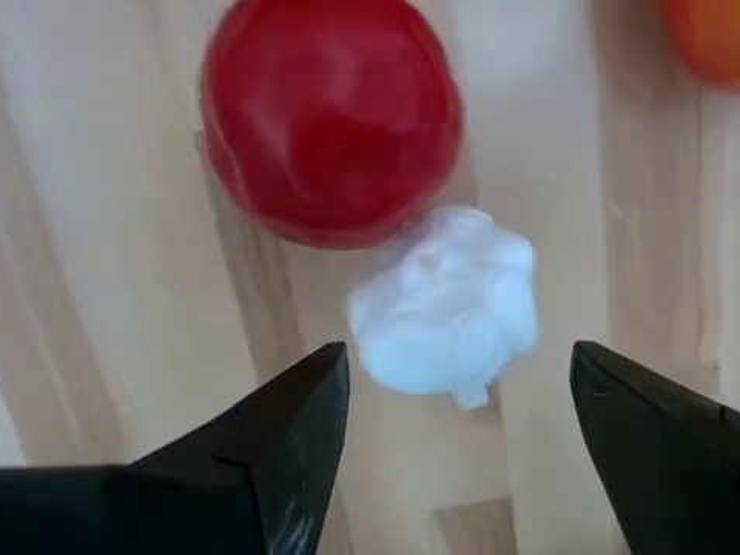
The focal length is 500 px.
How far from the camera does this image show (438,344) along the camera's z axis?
0.408 feet

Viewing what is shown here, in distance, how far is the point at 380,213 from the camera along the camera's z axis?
121 mm

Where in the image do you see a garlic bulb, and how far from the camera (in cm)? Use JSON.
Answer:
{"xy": [443, 302], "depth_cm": 12.5}

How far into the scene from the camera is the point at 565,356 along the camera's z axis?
183 millimetres

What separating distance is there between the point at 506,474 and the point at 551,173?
12.0 centimetres

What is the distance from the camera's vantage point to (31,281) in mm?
181

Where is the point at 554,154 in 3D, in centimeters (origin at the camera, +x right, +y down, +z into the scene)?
(6.3, -4.2, 16.4)

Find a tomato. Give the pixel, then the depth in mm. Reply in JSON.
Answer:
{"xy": [333, 114], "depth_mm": 109}

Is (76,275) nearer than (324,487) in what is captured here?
No

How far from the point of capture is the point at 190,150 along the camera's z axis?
16.7 cm

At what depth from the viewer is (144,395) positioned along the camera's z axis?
0.191m

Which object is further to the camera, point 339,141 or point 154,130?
point 154,130

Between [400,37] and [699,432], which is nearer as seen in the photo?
[699,432]

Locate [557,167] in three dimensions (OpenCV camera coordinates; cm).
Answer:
(6.4, -3.8, 16.5)

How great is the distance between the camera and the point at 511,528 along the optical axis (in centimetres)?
20.4

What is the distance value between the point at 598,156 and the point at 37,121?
0.182 m

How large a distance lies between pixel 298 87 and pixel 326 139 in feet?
0.041

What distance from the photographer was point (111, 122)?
16.6 cm

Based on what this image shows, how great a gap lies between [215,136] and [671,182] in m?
0.148
